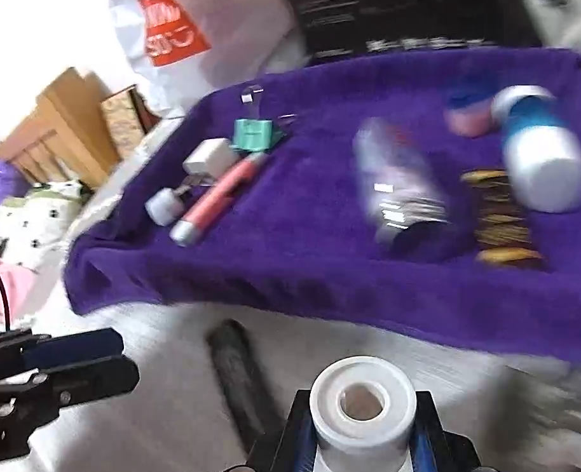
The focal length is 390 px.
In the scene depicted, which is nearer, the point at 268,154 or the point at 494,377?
the point at 494,377

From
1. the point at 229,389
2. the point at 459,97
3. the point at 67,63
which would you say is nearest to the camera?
the point at 229,389

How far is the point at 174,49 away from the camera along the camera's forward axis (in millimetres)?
365

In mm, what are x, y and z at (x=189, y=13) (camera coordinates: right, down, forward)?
(-104, -214, 322)

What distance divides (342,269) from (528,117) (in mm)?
123

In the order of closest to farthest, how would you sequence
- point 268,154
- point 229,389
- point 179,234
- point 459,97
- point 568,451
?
point 568,451, point 229,389, point 459,97, point 179,234, point 268,154

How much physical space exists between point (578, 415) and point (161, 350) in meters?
0.213

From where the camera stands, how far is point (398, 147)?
18.4 centimetres

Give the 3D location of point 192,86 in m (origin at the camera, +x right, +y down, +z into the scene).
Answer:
(-0.115, -0.171, 0.414)

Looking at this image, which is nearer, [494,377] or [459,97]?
[494,377]

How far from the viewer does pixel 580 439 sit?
0.095 metres

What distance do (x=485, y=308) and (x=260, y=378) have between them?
10.3 centimetres

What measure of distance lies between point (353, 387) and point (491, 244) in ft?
0.307

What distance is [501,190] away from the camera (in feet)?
0.555

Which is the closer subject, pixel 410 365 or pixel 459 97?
pixel 410 365

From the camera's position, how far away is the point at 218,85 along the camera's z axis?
0.409 m

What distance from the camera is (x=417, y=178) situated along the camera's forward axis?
0.168 m

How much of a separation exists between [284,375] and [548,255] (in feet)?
0.430

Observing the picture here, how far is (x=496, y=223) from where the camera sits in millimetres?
157

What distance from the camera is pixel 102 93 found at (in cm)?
82.0

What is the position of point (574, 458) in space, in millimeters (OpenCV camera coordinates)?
(96, 74, 91)

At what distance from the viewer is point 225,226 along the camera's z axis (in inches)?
10.11

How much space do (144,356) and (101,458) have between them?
68 millimetres
